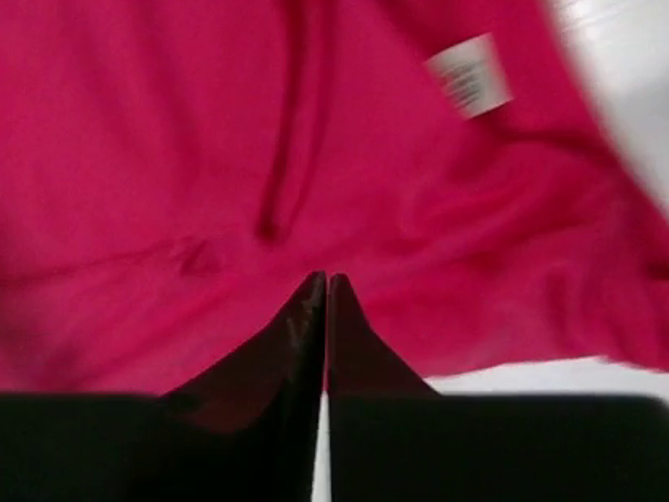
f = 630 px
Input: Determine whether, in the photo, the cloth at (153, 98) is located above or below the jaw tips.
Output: above
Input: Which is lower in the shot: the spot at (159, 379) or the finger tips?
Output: the spot at (159, 379)
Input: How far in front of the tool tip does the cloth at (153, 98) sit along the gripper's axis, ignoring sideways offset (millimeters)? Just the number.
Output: 150
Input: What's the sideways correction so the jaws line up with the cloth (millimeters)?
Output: left: 90
